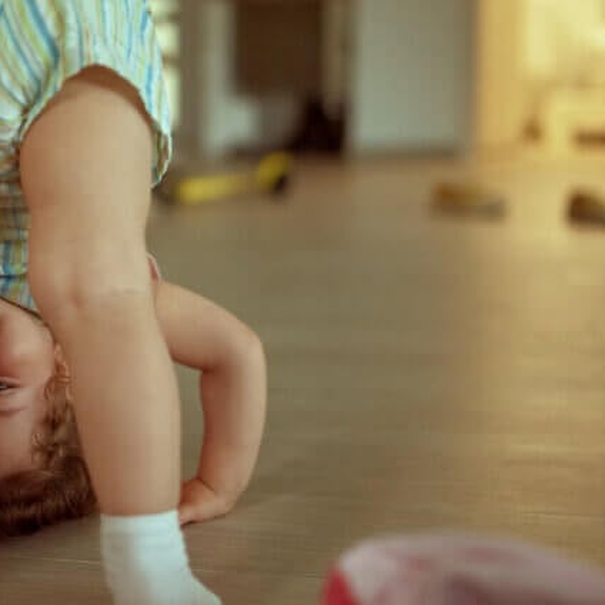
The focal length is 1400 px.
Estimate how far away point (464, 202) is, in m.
3.768
